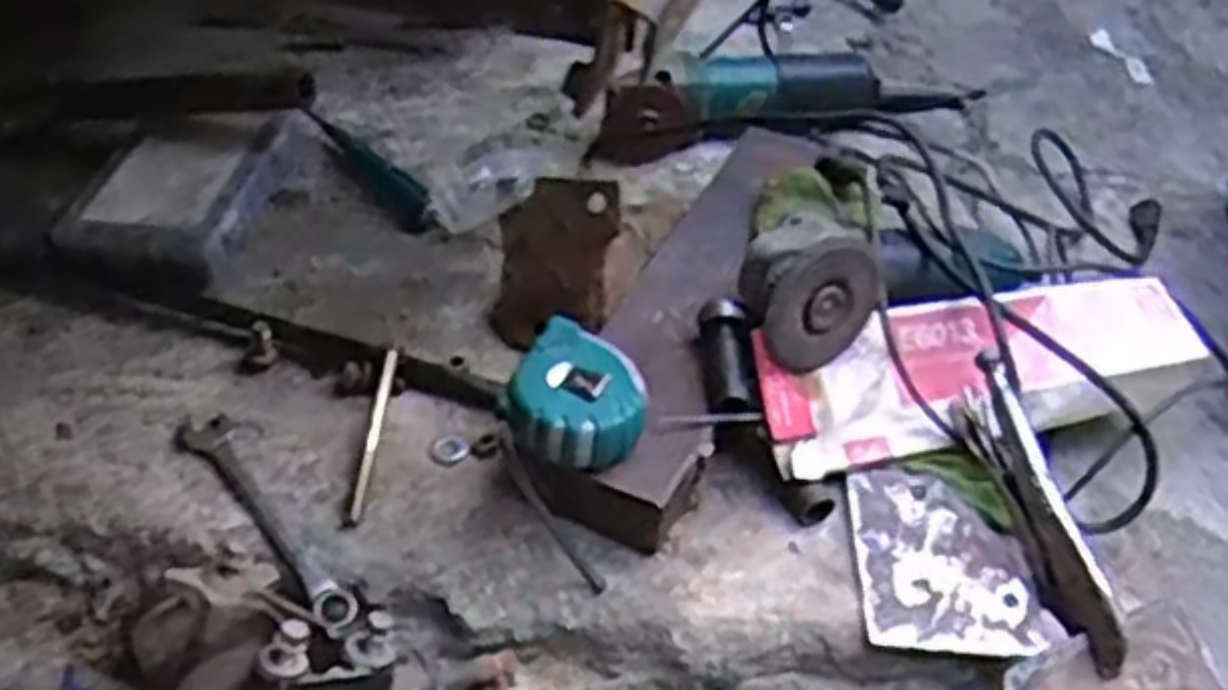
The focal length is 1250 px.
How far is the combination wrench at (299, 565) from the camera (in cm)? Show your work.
Opposite edges: (186, 418), (351, 624)
True size across the line of sight ≈ 17.4 cm
Size in the image = √((351 − 186)² + (624 − 418)²) = 264 px
Depth = focal length × true size ÷ size in the image = 1250 × 17.4 ÷ 264 = 82.4 cm
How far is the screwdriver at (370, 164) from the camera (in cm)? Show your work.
Opposite edges: (303, 105), (424, 231)
True size across the line of sight ≈ 15.4 cm
Size in the image = √((424 − 303)² + (231 − 105)²) = 175 px
Depth = focal length × true size ÷ size in the image = 1250 × 15.4 ÷ 175 = 110.0 cm
